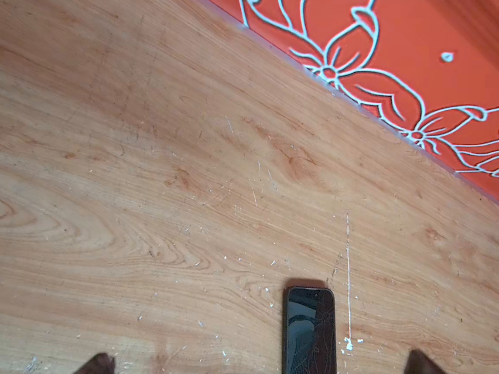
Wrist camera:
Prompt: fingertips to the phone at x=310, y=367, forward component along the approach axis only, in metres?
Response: 0.163 metres ahead.

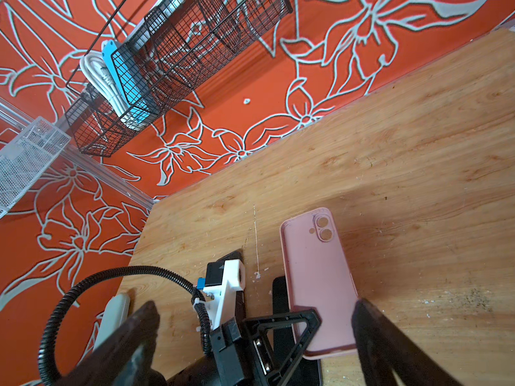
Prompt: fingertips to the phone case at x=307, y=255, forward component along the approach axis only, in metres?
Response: 0.104 metres ahead.

